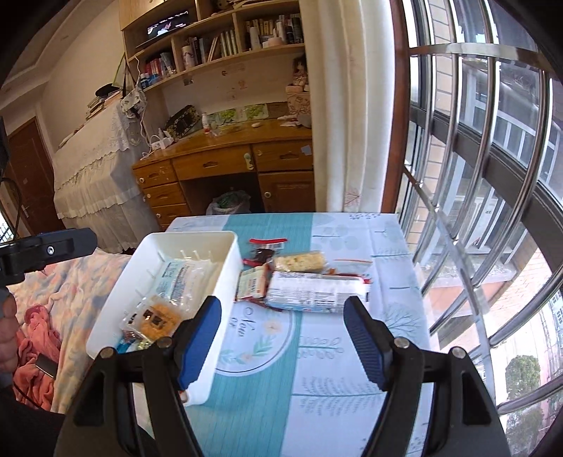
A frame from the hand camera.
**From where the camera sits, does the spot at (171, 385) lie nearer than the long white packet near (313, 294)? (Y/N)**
Y.

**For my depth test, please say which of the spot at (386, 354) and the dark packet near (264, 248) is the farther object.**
dark packet near (264, 248)

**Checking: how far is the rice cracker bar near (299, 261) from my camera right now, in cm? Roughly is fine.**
37

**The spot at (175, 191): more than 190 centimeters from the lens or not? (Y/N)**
N.

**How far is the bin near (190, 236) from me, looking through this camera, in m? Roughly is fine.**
0.43

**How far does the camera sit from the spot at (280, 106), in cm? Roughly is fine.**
123

